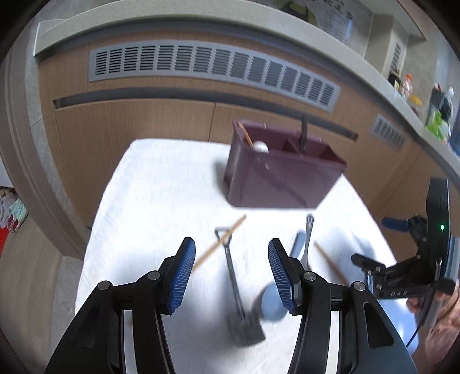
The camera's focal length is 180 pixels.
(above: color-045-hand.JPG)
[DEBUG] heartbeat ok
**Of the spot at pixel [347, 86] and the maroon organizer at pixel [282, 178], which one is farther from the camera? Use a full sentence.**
Between the maroon organizer at pixel [282, 178] and the spot at pixel [347, 86], the object deeper in the scene is the spot at pixel [347, 86].

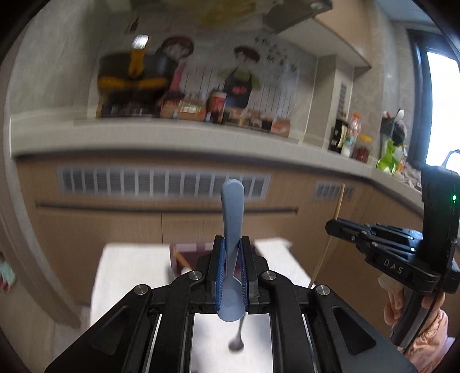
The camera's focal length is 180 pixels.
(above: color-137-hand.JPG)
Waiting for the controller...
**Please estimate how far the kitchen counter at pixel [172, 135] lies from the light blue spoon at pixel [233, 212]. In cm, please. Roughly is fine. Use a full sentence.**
The segment joining the kitchen counter at pixel [172, 135] and the light blue spoon at pixel [233, 212] has a length of 30 cm.

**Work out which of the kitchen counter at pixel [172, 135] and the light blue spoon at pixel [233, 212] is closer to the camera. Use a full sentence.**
Of the kitchen counter at pixel [172, 135] and the light blue spoon at pixel [233, 212], nearest the camera position is the light blue spoon.

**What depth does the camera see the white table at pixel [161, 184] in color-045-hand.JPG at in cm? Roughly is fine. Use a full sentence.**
The white table at pixel [161, 184] in color-045-hand.JPG lies at roughly 27 cm from the camera.

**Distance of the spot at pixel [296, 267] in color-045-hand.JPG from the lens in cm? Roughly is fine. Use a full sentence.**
The camera sees the spot at pixel [296, 267] in color-045-hand.JPG at a depth of 8 cm.

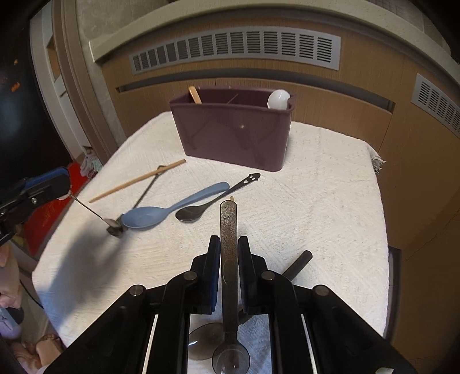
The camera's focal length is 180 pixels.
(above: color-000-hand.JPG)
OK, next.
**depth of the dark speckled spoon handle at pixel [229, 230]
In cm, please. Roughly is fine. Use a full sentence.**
The camera sees the dark speckled spoon handle at pixel [229, 230] at a depth of 11 cm.

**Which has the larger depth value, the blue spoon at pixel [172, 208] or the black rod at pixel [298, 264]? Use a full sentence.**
Of the blue spoon at pixel [172, 208] and the black rod at pixel [298, 264], the more distant from the viewpoint is the blue spoon.

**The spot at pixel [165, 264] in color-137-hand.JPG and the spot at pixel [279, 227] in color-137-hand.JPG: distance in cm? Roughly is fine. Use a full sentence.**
Measured point to point, the spot at pixel [165, 264] in color-137-hand.JPG and the spot at pixel [279, 227] in color-137-hand.JPG are 39 cm apart.

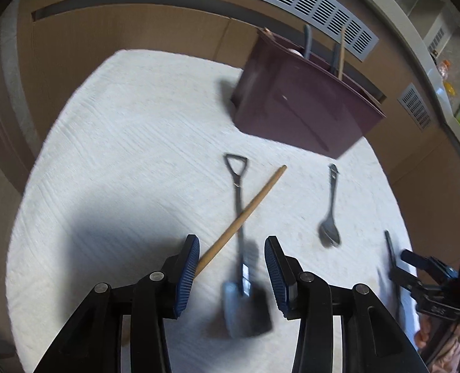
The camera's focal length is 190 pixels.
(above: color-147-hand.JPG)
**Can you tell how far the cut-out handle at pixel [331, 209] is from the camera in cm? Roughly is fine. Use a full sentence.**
From the look of it, the cut-out handle at pixel [331, 209] is 20 cm from the camera.

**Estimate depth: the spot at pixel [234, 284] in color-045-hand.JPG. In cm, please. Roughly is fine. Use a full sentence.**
The camera sees the spot at pixel [234, 284] in color-045-hand.JPG at a depth of 18 cm.

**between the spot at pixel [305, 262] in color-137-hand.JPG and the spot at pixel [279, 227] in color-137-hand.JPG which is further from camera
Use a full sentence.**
Between the spot at pixel [305, 262] in color-137-hand.JPG and the spot at pixel [279, 227] in color-137-hand.JPG, the more distant from the lens is the spot at pixel [305, 262] in color-137-hand.JPG.

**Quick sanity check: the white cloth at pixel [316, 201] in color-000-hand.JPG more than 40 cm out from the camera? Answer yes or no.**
no

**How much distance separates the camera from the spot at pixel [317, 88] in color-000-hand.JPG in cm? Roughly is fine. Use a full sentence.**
The spot at pixel [317, 88] in color-000-hand.JPG sits 30 cm from the camera.

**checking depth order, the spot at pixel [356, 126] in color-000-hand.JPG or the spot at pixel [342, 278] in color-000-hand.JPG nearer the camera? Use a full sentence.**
For the spot at pixel [356, 126] in color-000-hand.JPG versus the spot at pixel [342, 278] in color-000-hand.JPG, closer to the camera is the spot at pixel [342, 278] in color-000-hand.JPG.

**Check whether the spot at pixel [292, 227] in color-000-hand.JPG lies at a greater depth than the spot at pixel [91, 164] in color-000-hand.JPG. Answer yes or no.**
no

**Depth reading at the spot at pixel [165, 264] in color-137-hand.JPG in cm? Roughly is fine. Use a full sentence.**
The estimated depth of the spot at pixel [165, 264] in color-137-hand.JPG from the camera is 41 cm.

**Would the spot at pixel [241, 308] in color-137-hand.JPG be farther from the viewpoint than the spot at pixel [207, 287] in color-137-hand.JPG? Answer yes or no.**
yes

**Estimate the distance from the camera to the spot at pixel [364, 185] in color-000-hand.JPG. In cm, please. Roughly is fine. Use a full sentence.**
The depth of the spot at pixel [364, 185] in color-000-hand.JPG is 23 cm.

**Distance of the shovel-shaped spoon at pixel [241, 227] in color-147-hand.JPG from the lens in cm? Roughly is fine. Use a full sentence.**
The z-distance from the camera to the shovel-shaped spoon at pixel [241, 227] in color-147-hand.JPG is 14 cm.

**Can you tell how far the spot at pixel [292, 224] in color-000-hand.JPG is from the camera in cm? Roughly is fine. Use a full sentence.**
From the look of it, the spot at pixel [292, 224] in color-000-hand.JPG is 21 cm from the camera.

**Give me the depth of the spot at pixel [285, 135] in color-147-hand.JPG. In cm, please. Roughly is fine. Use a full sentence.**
The spot at pixel [285, 135] in color-147-hand.JPG sits 21 cm from the camera.

